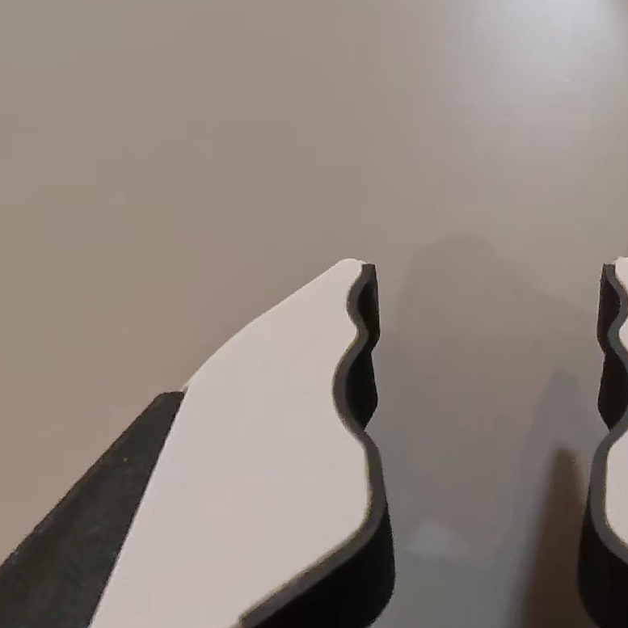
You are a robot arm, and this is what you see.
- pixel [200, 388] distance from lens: 4.0 in.
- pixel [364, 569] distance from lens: 2.8 in.
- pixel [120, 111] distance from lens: 8.0 in.
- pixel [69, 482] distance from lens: 6.6 in.
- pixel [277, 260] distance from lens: 7.0 in.
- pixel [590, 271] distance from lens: 6.3 in.
